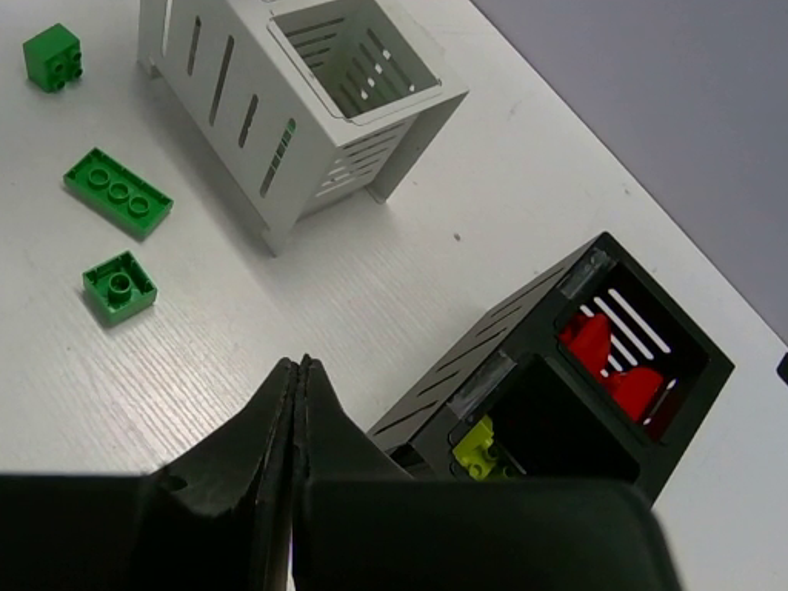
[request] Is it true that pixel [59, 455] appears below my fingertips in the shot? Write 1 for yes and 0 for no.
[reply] 1
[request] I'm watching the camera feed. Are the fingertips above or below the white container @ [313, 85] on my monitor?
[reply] below
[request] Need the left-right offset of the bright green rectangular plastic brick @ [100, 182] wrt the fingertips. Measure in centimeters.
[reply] left 14.2 centimeters
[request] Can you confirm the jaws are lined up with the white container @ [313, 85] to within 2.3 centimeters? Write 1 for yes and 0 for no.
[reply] 0
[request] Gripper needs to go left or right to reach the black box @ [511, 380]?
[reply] right
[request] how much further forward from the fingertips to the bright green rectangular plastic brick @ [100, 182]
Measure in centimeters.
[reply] approximately 22.9 centimeters
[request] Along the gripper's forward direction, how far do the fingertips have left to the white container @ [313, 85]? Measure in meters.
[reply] approximately 0.213 meters
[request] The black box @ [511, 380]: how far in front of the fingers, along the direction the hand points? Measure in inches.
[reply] approximately 2.9 inches
